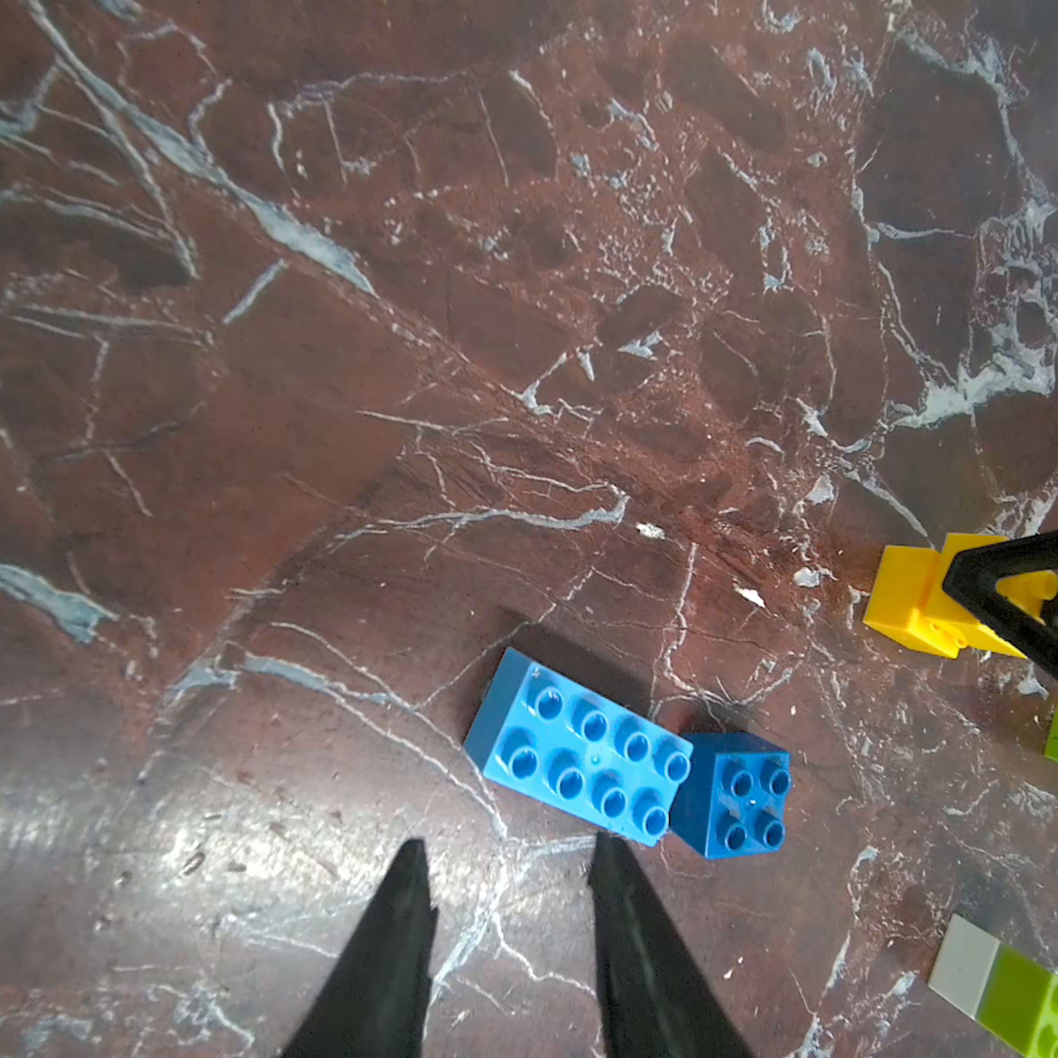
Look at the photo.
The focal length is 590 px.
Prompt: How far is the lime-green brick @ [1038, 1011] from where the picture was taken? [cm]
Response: 23.0 centimeters

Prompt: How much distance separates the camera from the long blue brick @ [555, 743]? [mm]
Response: 167 millimeters

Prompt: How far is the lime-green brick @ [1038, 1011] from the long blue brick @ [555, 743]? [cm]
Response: 23.7 centimeters

